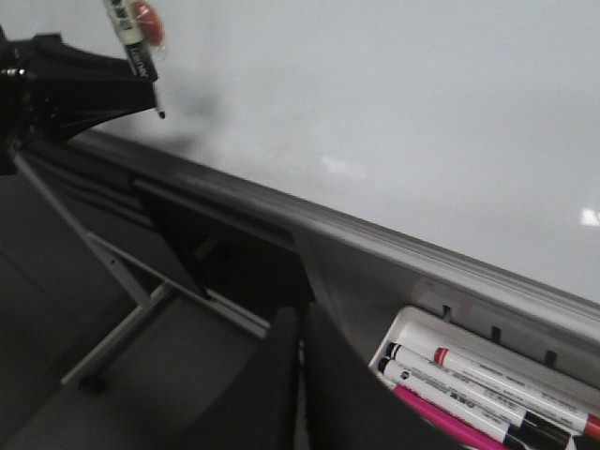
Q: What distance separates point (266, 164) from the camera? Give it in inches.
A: 13.7 inches
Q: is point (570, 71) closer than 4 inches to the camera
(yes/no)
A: no
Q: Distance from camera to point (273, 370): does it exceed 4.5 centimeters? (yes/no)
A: yes
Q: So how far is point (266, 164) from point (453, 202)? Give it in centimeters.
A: 14.5 centimeters
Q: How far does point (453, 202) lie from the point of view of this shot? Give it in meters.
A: 0.265 meters
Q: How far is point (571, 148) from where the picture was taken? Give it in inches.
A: 9.0 inches
